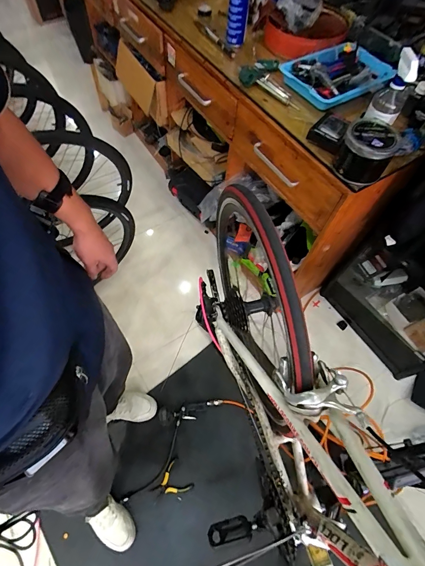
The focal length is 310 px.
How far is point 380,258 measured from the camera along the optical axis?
1340 millimetres

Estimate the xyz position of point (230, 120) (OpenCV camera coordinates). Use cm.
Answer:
(6.0, -56.6, 108.4)

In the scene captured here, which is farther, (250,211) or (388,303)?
(388,303)

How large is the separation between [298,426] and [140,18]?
156.8 cm

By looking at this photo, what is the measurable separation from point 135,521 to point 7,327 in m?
1.121

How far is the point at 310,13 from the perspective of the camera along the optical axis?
106.1 centimetres

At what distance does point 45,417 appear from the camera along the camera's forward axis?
1.062 ft

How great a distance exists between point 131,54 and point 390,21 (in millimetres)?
1064

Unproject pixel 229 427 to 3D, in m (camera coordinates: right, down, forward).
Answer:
(0.065, 0.563, 1.211)

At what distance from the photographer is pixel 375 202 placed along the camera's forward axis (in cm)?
100.8

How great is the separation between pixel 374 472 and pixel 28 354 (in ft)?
1.256

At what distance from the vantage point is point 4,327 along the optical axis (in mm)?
252

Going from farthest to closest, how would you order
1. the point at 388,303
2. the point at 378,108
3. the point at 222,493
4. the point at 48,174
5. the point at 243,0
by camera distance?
the point at 388,303
the point at 222,493
the point at 243,0
the point at 378,108
the point at 48,174

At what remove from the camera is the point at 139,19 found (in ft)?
4.128

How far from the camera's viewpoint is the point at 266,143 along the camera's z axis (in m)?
0.988

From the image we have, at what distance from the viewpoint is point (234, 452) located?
116.2 cm

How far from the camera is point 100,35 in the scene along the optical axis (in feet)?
6.071

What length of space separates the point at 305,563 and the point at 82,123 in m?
1.906

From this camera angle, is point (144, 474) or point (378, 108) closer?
point (378, 108)

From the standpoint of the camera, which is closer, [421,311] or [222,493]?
[222,493]

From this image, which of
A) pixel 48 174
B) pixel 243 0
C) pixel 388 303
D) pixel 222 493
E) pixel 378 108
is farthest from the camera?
pixel 388 303

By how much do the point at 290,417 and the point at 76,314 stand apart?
31.8 cm

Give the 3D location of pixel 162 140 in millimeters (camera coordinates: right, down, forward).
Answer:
(-253, -721, 1560)
